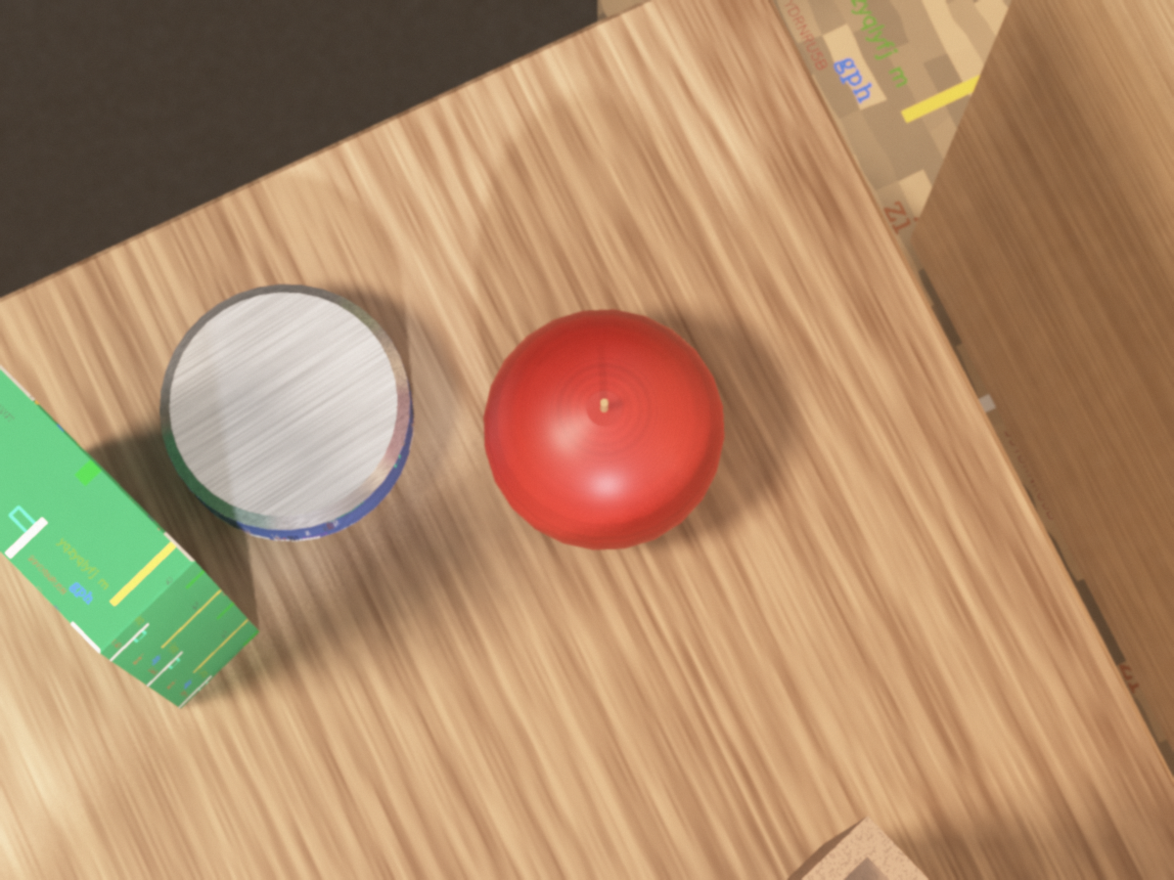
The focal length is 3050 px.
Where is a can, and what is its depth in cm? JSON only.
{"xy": [287, 412], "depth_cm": 103.1}
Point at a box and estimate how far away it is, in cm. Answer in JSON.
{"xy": [108, 558], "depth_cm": 87.9}
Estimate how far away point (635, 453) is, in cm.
99.1
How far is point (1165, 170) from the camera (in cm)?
128.5
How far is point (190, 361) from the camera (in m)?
1.034
